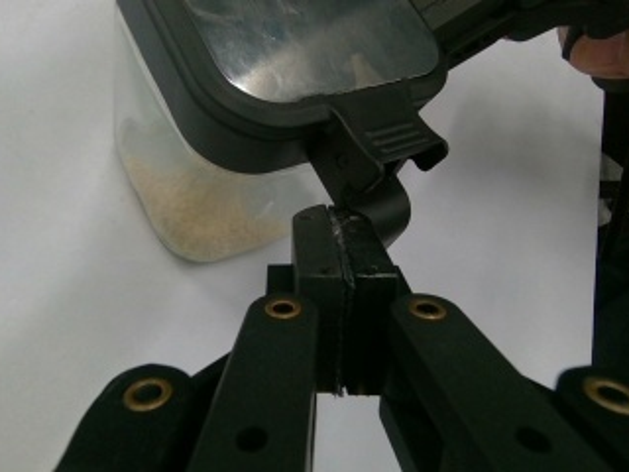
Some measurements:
- What's the distance to point (89, 325) from the camera position in inches? A rough figure will do. Write numbers in words.
- five inches
- Straight-line distance, point (256, 124) to point (504, 290) in inches? A rough figure will do. Write numbers in words.
- seven inches
- Tell me the distance between the camera and point (356, 272). [inches] A rough figure will do. Write numbers in words.
- three inches
- How far back from the lens is point (93, 264) in inches? A rough figure will do. Write numbers in words.
- six inches
- please estimate depth for point (256, 124)
[inches] A rough figure will do. Write numbers in words.
- four inches
- I'm trying to tell which is farther from the camera, point (504, 290) or point (368, 85).
- point (504, 290)
